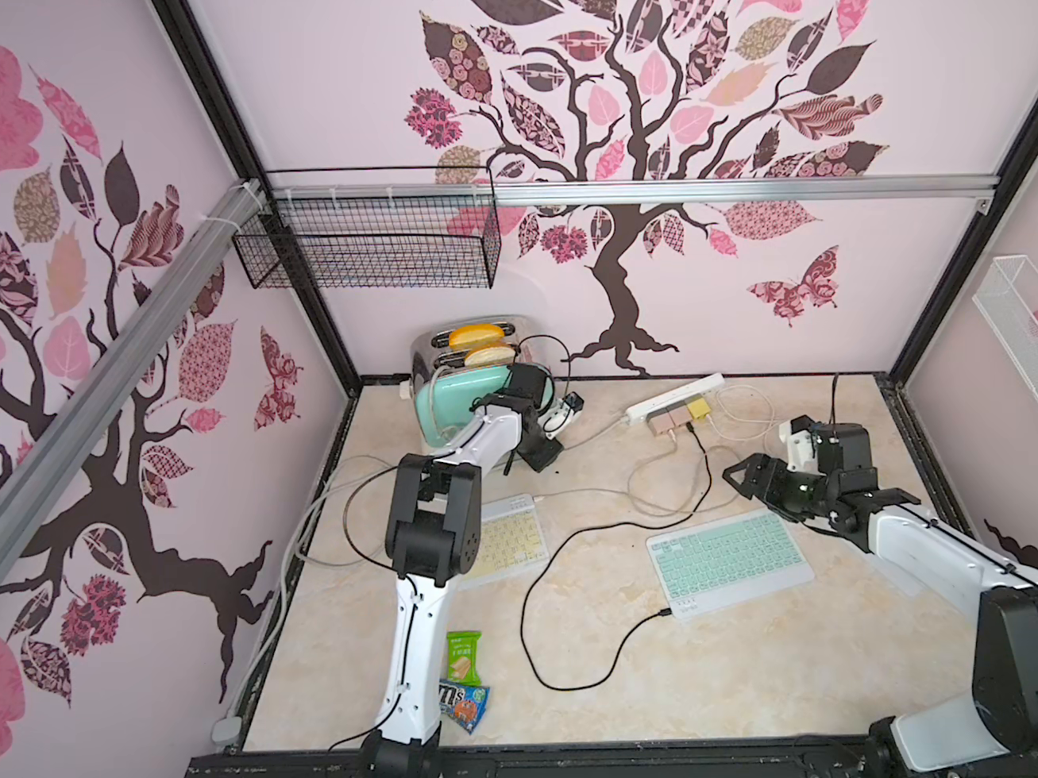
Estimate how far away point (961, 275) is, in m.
1.05
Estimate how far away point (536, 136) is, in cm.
89.5
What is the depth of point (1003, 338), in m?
0.90
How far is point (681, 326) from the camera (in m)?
1.19
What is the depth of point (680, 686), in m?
0.84
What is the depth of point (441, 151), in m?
0.91
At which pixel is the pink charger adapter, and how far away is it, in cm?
(663, 424), 113.1 cm
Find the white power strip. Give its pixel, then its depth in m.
(636, 415), 1.130 m
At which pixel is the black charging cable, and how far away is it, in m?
(697, 440), 1.130 m
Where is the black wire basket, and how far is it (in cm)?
(419, 227), 95.7 cm
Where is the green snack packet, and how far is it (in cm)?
(464, 650), 86.0 cm
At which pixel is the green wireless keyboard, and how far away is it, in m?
(702, 568), 0.954 m
